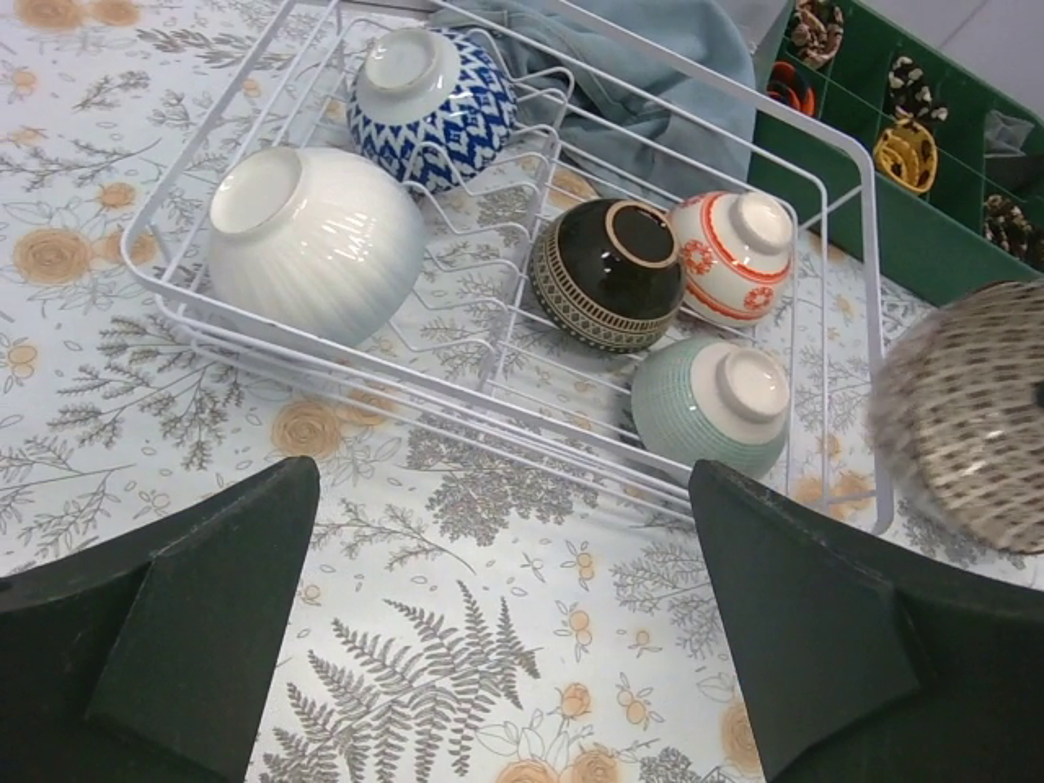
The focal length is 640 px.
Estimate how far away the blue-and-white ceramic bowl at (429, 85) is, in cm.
38.2
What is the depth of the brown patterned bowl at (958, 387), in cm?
27.0
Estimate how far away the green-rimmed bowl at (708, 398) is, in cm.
39.1
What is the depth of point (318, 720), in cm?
32.2
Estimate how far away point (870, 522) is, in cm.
48.1
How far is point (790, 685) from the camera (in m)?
0.10
